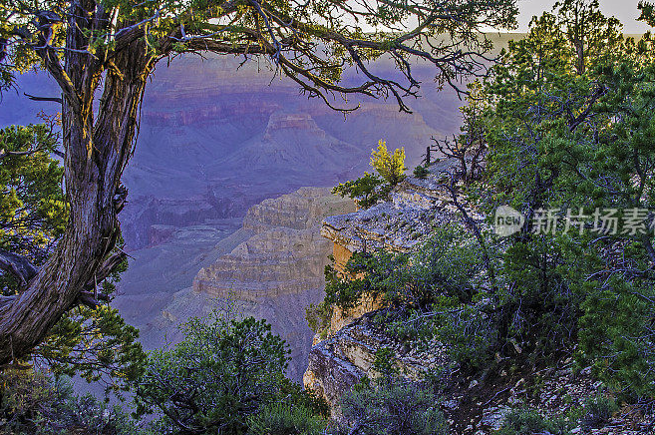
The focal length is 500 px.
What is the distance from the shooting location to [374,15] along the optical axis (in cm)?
451

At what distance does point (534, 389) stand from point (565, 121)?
3.53 m

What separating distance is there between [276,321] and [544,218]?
41029 millimetres

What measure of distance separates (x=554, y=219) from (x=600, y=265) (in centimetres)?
251

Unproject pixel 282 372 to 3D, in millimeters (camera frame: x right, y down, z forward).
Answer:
(-776, 2677, 8594)

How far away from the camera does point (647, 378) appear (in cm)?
331

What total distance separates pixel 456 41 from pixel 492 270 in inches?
162

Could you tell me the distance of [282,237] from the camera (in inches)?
2207

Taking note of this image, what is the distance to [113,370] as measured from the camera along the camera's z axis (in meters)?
7.64

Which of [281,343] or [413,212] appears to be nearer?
[281,343]

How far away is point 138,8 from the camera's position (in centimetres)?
383

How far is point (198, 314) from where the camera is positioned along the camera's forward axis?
4689 cm

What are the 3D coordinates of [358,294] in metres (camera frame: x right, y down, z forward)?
(0.83, 2.08, 13.48)

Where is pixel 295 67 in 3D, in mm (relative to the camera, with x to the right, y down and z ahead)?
(-317, -1486, 4953)

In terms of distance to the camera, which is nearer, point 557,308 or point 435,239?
point 557,308

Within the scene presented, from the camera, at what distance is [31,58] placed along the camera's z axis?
4929mm

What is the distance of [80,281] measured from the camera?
4.31m

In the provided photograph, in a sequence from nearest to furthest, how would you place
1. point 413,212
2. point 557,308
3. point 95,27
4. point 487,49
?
point 95,27 < point 487,49 < point 557,308 < point 413,212

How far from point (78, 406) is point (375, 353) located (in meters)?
6.07

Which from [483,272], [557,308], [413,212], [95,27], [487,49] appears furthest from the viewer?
[413,212]

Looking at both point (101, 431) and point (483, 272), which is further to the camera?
point (483, 272)

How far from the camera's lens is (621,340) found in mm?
3494

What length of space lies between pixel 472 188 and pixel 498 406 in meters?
3.60
